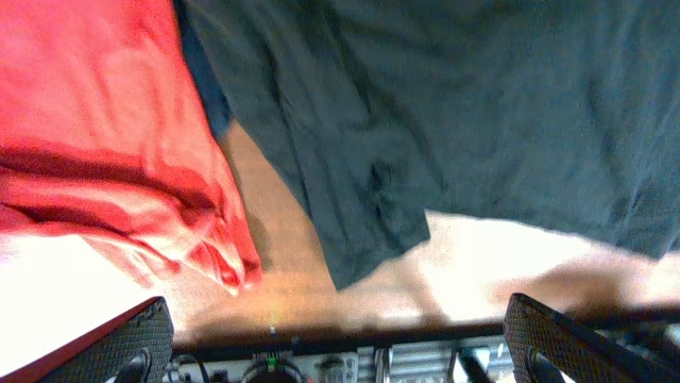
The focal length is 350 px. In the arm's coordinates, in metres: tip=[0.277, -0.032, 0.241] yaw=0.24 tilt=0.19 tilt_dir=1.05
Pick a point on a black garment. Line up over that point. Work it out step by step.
Black garment: at (478, 107)
Where the gripper would land: (306, 149)
Gap right in the picture ≈ 0.171 m
Gap up in the picture ≈ 0.037 m
Picture right, in the arm's axes = (cos(yaw), sin(yaw)) = (cos(0.24), sin(0.24)) = (0.971, 0.238)
Picture up, in the arm's axes = (-sin(yaw), cos(yaw)) = (-0.238, 0.971)
Move = gap right · picture right + gap up · picture up = 0.171 · (0.971, 0.238) + 0.037 · (-0.238, 0.971) = (0.157, 0.077) m
Target = tip + move = (0.277, -0.032) + (0.157, 0.077) = (0.434, 0.045) m
Distance to move = √(0.157² + 0.077²) = 0.175 m
Lined up to begin with (within 0.02 m)? 0.175 ≥ 0.02, so no
